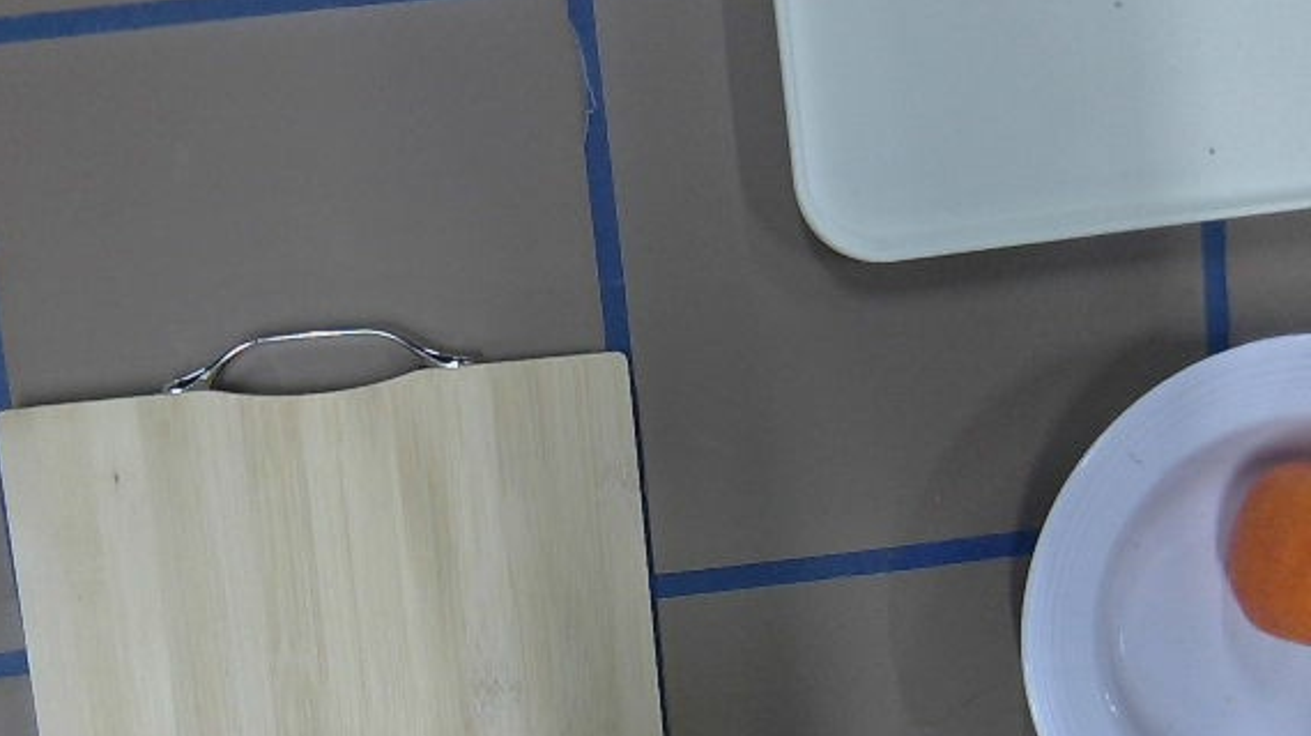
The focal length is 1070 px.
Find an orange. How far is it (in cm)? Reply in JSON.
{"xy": [1273, 525], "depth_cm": 40.7}
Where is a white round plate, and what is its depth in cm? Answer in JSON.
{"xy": [1169, 709], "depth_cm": 42.9}
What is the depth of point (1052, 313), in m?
0.43
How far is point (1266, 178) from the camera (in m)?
0.42
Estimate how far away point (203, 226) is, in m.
0.41
